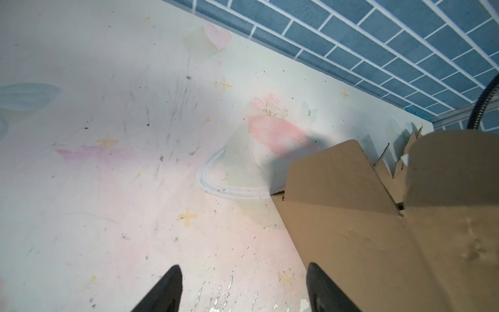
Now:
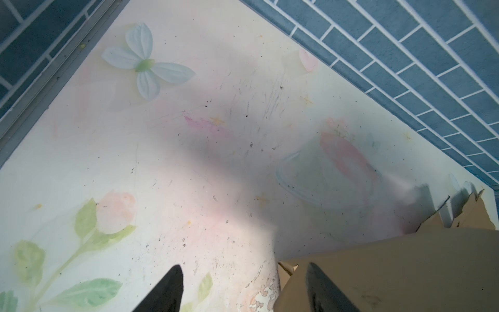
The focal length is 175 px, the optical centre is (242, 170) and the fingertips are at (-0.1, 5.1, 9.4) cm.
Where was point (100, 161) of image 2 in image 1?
out of view
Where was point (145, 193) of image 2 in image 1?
[19, 266]
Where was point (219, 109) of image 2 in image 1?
[107, 126]
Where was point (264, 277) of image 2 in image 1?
[206, 299]
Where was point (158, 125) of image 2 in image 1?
[19, 173]
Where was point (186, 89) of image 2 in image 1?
[50, 114]
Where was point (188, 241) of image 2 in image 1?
[98, 300]
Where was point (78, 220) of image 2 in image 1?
out of view
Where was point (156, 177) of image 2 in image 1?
[32, 240]
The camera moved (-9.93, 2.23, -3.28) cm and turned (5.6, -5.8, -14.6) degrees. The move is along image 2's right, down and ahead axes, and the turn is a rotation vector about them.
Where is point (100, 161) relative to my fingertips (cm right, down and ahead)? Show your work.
Same point in image 1: out of view, so can't triangulate
Depth ≈ 21.4 cm
Right of the camera = (x - centre x) × depth / focal length = (100 - 242) × 21.4 / 175 = -17.4 cm
Down from the camera = (y - centre y) × depth / focal length = (161 - 170) × 21.4 / 175 = -1.1 cm
From the fingertips = (right, down, depth) - fingertips = (-17.4, -1.1, 21.4) - (-0.1, 5.1, 9.4) = (-17.3, -6.2, 12.0) cm
Between the fingers? no
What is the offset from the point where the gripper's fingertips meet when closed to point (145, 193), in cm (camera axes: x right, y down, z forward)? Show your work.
Same point in image 1: (19, 266)
Lens distortion: small
Without the rotation = (19, 266) rotated by (-5.6, 5.8, 14.6) degrees = (36, 222)
Shift in x = 36 - 145 = -109 px
Pixels from centre = 36 - 242 = -206 px
Depth = (focal length × move right - pixels from centre × move ahead) / shift = (175 × (-9.93) - (-206) × (-3.28)) / (-109) = (-1737.75 - 675.68) / (-109) = -2413.43 / (-109) = 22.1 cm
Right of the camera ≈ -12.2 cm
Down from the camera ≈ 2.7 cm
From the fingertips = (right, down, depth) - fingertips = (-12.2, 2.7, 22.1) - (-0.1, 5.1, 9.4) = (-12.1, -2.4, 12.7) cm
Between the fingers? no
